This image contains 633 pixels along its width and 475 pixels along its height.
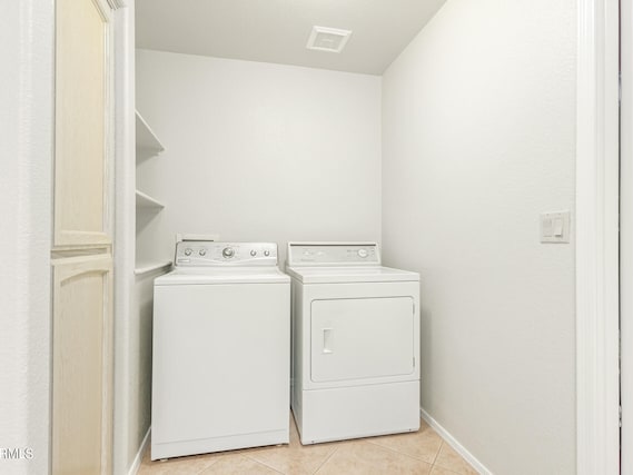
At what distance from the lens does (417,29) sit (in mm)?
2092

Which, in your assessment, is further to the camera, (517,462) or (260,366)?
(260,366)

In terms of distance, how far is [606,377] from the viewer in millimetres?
1043

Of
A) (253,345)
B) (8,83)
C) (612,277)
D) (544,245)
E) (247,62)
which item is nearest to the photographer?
(8,83)

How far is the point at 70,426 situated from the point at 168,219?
155 cm

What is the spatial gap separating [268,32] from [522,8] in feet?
4.66

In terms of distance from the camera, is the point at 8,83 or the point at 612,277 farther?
the point at 612,277

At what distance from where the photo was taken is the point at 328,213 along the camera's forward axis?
2.59 m

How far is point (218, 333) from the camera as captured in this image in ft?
5.36

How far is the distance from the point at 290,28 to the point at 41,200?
6.05 feet

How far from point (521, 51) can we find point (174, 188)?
6.94 ft

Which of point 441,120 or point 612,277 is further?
point 441,120

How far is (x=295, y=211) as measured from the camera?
8.30ft

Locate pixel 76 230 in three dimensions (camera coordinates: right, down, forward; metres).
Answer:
(-0.72, -0.02, 0.99)

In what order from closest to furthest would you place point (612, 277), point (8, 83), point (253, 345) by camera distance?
point (8, 83) → point (612, 277) → point (253, 345)

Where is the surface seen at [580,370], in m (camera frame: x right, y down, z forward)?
(0.85, 0.43, 1.09)

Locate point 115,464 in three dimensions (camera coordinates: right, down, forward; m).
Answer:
(-0.82, 0.93, 1.35)

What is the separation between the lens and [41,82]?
751 mm

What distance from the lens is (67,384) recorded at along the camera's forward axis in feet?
3.07

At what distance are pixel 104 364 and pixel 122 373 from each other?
0.15m

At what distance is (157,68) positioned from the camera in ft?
7.60

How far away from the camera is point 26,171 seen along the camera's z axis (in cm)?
71

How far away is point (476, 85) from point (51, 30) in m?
1.64
